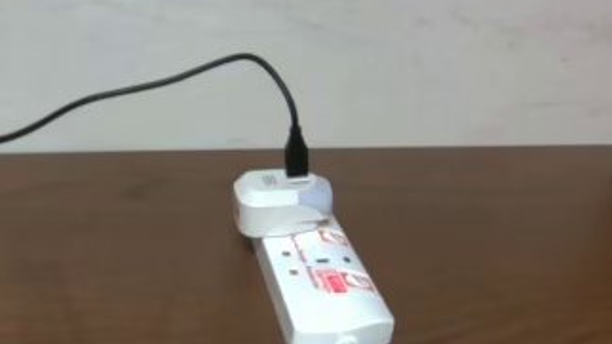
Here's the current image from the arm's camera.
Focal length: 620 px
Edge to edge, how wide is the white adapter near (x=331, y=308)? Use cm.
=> 6.2 cm, roughly.
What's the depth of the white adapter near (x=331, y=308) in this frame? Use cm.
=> Close to 35.4 cm.
